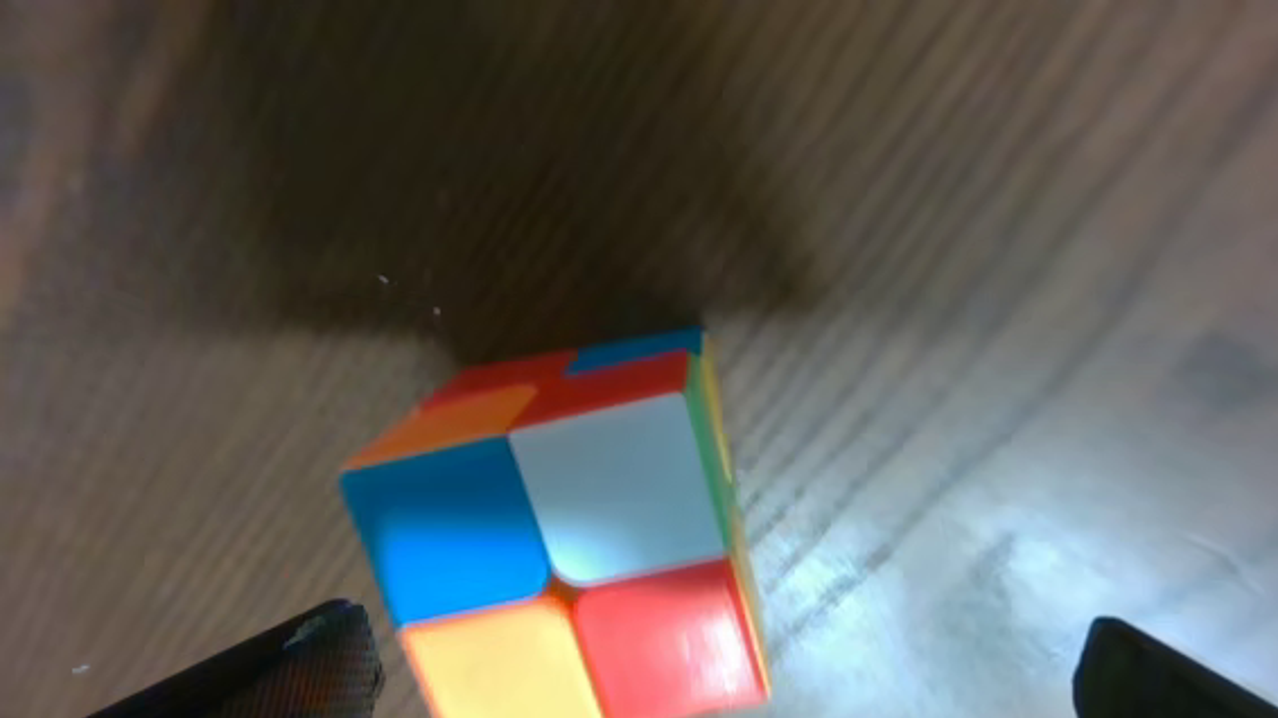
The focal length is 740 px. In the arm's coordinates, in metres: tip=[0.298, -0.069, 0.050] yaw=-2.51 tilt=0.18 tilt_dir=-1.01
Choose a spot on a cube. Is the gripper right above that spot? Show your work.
Cube: pixel (538, 497)
Going straight down, the gripper lands at: (714, 631)
Gap right in the image ≈ -0.024 m
Gap up in the image ≈ 0.020 m
Image right, in the arm's axes = (cos(yaw), sin(yaw)) = (cos(-2.51), sin(-2.51)) = (-0.807, -0.590)
Image up, in the arm's axes = (-sin(yaw), cos(yaw)) = (0.590, -0.807)
Move = gap right * image right + gap up * image up = -0.024 * (-0.807, -0.590) + 0.020 * (0.590, -0.807) = (0.031, -0.002) m
Goal = tip + move = (0.298, -0.069) + (0.031, -0.002) = (0.329, -0.071) m
Length of the move = sqrt(0.031^2 + (-0.002)^2) = 0.031 m
Lined up (within 0.02 m)? 0.031 >= 0.02, so no
